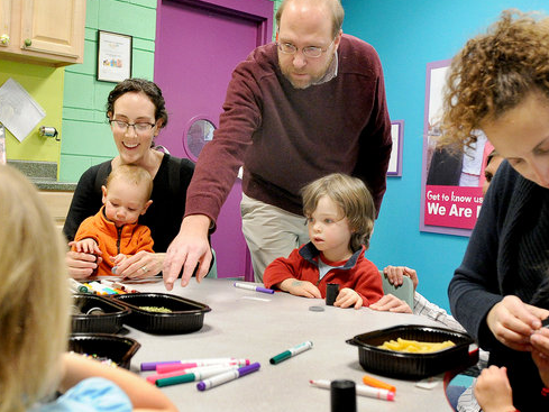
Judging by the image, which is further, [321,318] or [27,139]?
[27,139]

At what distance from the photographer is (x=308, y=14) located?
1.99 meters

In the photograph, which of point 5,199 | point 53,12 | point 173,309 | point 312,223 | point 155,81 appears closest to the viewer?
point 5,199

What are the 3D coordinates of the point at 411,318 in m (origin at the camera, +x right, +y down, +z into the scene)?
(0.34, 0.28, 1.57)

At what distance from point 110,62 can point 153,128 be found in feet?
4.94

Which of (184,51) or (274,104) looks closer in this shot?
(274,104)

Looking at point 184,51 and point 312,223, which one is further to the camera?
point 184,51

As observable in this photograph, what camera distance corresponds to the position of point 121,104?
2.38 m

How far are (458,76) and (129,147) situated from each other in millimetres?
1482

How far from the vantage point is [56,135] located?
3568 millimetres

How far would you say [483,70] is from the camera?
118cm

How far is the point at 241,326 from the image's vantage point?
1.36m

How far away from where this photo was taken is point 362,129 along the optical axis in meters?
2.36

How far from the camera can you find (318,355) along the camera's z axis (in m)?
1.16

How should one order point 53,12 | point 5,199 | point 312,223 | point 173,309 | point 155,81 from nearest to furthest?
point 5,199 → point 173,309 → point 312,223 → point 53,12 → point 155,81

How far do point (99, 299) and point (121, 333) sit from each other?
0.13 meters

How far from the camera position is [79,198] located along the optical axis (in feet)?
8.08

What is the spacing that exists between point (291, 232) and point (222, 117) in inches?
21.6

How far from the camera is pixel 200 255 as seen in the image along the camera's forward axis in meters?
1.53

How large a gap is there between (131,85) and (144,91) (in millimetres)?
62

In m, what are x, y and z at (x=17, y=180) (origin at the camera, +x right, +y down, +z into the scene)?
(-0.25, -0.03, 0.62)

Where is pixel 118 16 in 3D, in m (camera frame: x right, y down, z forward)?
(-0.94, -1.14, 3.75)

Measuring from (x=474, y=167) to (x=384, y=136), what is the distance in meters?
1.54
